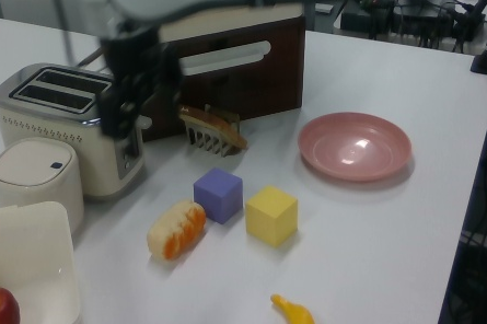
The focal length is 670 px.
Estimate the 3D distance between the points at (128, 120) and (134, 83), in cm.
4.5
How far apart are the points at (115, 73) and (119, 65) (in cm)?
1.6
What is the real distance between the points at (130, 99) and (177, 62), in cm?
9.5
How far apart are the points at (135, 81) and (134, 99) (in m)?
0.022
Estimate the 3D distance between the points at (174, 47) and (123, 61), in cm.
10.1
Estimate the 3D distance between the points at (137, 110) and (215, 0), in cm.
24.7
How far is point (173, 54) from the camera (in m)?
0.842
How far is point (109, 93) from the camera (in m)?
0.775
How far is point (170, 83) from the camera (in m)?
0.841
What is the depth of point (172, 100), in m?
0.870
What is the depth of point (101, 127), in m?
0.790
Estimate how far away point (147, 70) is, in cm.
77.0
